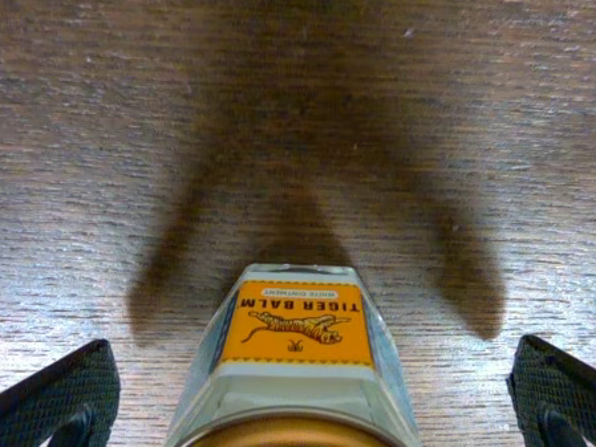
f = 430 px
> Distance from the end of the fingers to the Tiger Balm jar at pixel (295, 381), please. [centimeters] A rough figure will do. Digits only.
4
